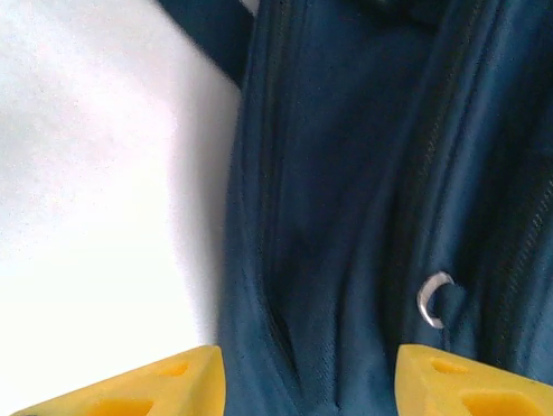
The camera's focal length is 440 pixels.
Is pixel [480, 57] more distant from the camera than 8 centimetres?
yes
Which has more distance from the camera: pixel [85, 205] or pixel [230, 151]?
pixel [230, 151]
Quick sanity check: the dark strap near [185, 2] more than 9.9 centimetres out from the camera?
yes
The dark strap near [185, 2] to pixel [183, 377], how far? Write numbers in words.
eleven centimetres
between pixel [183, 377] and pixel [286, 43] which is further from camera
pixel [286, 43]
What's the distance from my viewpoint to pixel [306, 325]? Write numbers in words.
fourteen centimetres
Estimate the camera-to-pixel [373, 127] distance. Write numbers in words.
fourteen centimetres
